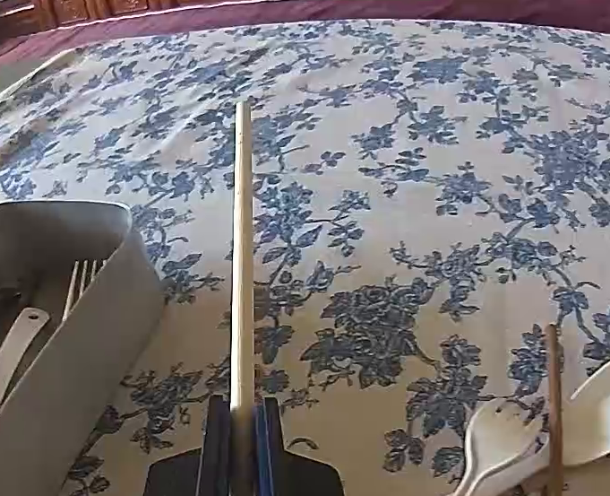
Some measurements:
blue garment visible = False
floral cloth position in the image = (604,178)
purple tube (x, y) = Not in this picture
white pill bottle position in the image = Not in the image
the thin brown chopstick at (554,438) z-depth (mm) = 186
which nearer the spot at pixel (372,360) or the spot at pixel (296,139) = spot at pixel (372,360)
